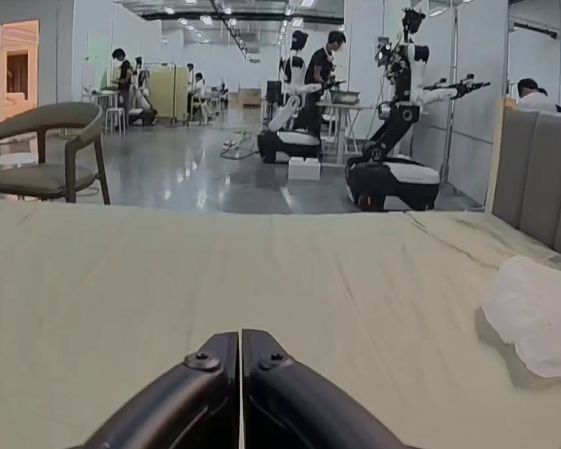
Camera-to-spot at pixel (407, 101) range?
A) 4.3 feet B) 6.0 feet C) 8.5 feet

C

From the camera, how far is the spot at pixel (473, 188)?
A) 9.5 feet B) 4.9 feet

A

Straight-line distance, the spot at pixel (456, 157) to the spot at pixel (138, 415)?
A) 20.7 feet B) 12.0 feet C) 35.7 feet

B

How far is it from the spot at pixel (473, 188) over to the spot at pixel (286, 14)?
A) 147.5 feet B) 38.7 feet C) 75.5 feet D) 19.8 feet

D

